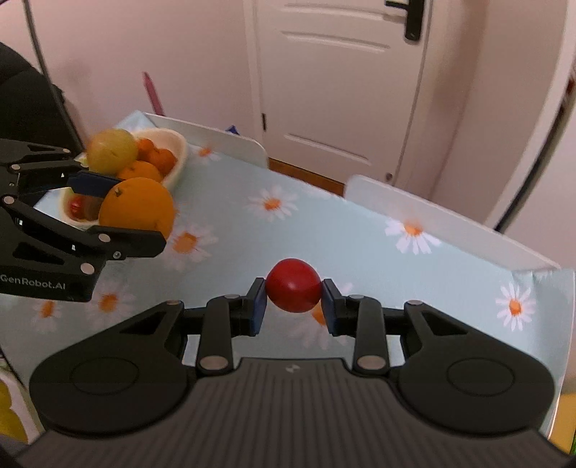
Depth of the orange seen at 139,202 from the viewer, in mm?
Roughly 154 millimetres from the viewpoint.
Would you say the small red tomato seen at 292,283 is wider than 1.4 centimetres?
yes
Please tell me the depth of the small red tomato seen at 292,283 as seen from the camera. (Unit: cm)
13.3 centimetres from the camera.
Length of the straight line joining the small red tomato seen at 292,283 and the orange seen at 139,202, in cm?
Approximately 11.1 centimetres.
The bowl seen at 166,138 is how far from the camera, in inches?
I'd say 13.7 inches.
